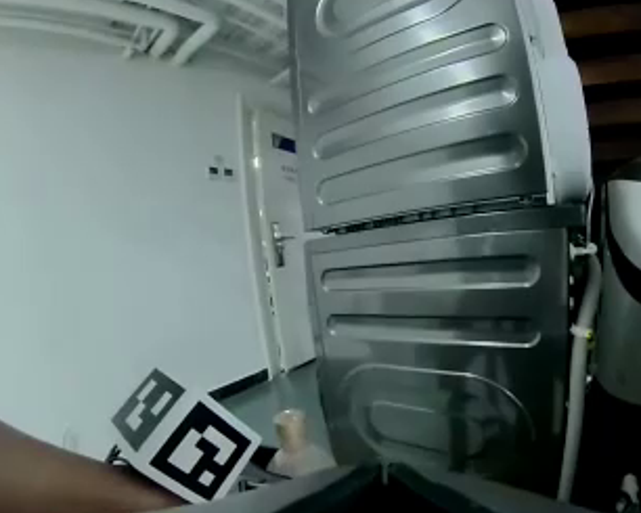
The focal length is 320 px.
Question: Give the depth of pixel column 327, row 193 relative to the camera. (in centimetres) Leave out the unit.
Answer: 62.8

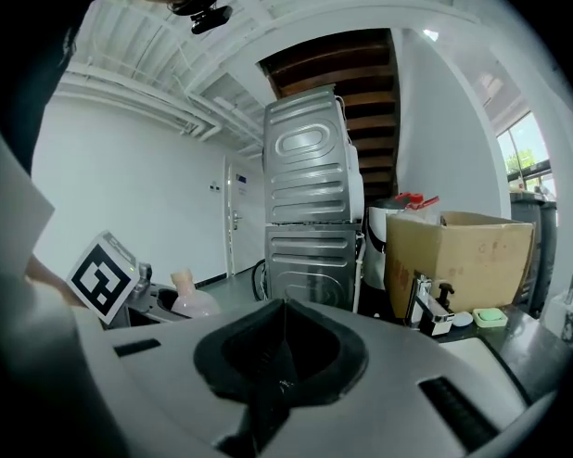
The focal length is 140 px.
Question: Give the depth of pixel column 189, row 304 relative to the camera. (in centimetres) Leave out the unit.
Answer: 15.1

